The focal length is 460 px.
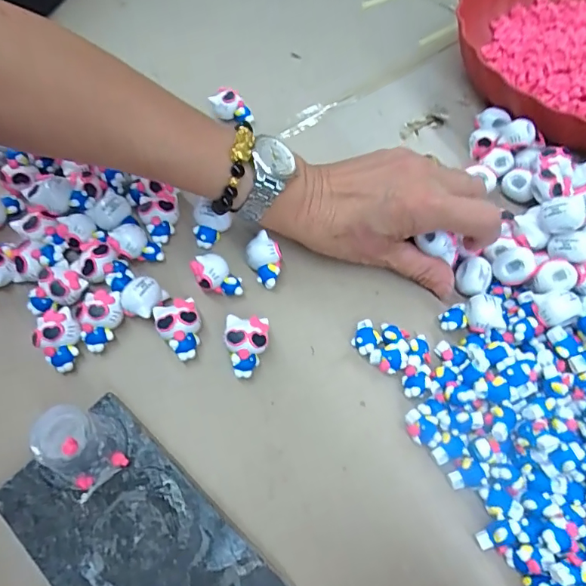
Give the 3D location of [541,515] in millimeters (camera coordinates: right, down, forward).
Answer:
(128, 115, 238)

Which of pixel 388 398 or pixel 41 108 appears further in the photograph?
pixel 388 398

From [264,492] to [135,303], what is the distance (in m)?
0.130

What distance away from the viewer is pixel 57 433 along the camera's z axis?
0.209 m

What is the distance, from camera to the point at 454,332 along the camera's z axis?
295mm

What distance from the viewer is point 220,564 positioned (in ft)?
0.706

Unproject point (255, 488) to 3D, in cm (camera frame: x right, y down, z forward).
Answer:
(-2.0, 10.6, 25.1)

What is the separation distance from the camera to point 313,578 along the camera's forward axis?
0.233m

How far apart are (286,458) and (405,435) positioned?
0.070 meters

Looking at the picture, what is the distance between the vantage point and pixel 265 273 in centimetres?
29.5

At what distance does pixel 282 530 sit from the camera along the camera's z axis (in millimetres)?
243

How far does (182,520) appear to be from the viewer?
224 millimetres

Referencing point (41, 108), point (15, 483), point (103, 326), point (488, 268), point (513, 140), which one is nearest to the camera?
point (41, 108)

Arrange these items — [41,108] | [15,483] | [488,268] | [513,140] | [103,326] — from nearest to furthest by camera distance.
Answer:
[41,108] < [15,483] < [103,326] < [488,268] < [513,140]

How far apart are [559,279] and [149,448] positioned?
0.264 metres

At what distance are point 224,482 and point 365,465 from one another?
0.078m

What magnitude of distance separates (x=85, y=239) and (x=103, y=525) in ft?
0.550

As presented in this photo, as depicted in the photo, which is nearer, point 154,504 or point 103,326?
point 154,504

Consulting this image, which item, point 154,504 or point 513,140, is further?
point 513,140

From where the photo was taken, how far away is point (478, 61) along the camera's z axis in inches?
14.65

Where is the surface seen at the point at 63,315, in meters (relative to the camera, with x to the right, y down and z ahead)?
(-0.133, 0.013, 0.266)

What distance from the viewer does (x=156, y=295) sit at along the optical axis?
28.2cm
